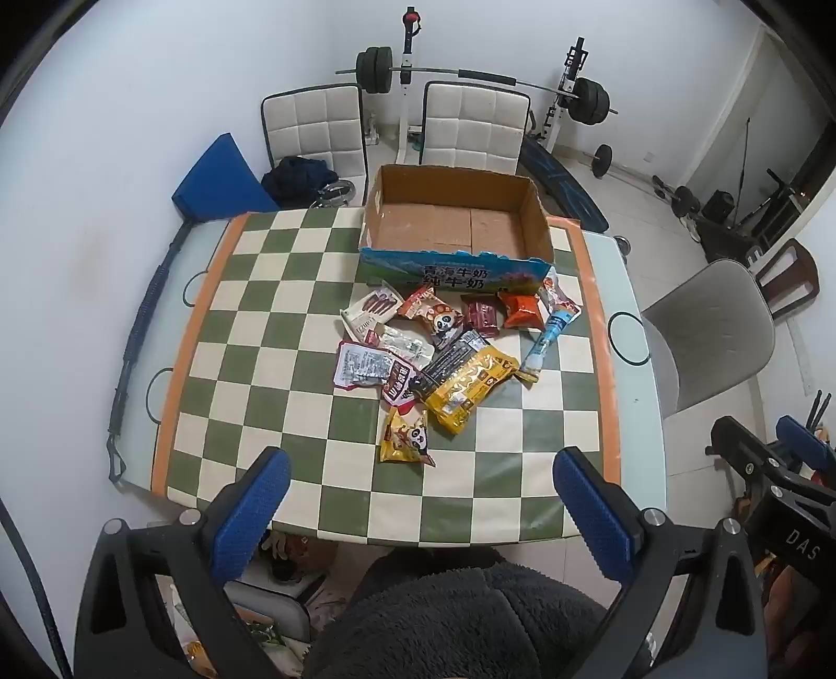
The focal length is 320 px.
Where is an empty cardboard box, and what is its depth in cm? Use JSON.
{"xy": [455, 220], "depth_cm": 67.8}
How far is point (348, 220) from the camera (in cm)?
66.9
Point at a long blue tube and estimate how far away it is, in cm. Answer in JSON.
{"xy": [546, 340], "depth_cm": 56.9}
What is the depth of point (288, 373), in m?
0.527
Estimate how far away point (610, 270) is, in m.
0.663
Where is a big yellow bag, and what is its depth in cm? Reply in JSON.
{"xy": [468, 387], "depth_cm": 51.1}
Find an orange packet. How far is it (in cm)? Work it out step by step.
Pixel: (520, 309)
Endpoints: (521, 328), (522, 295)
Size in the image = √((522 - 521)² + (328 - 295)²) = 33 px
Physical size ≈ 6.1 cm
Depth = focal length · physical size / size in the image = 320 · 6.1 / 33 = 59.2 cm
